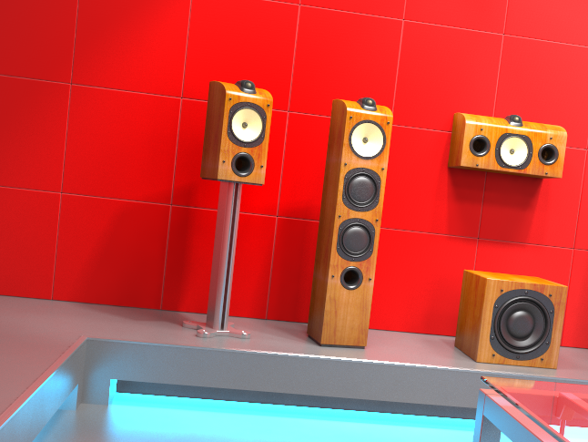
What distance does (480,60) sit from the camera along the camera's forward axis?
3.91m

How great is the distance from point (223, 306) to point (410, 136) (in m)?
1.26

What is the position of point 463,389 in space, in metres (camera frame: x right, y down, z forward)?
(0.68, 0.67, 3.17)

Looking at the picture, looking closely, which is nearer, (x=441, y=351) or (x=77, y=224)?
(x=441, y=351)

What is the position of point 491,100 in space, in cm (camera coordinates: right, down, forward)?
(97, -59, 392)

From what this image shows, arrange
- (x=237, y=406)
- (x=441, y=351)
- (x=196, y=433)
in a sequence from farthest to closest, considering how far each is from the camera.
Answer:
(x=441, y=351) → (x=237, y=406) → (x=196, y=433)

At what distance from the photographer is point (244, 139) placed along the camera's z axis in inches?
130

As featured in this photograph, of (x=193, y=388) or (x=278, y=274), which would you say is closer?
(x=193, y=388)

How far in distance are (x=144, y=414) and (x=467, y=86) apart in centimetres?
216

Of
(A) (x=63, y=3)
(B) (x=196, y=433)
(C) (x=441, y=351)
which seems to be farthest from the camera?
(A) (x=63, y=3)

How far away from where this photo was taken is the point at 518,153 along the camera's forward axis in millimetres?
3730

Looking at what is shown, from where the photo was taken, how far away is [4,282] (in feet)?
12.5

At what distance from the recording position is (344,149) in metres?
3.31

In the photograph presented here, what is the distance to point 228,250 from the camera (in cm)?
335

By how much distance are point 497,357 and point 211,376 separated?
120 cm

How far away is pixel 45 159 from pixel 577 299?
2669mm

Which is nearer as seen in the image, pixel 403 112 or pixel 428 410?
pixel 428 410

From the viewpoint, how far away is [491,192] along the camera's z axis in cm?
394

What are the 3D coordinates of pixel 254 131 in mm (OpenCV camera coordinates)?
(-160, -363, 3326)

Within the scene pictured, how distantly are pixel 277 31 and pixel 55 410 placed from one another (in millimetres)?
2062

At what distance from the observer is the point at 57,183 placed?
3.80 metres

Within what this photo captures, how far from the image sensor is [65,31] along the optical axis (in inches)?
148

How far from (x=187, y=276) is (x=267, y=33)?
1.20m
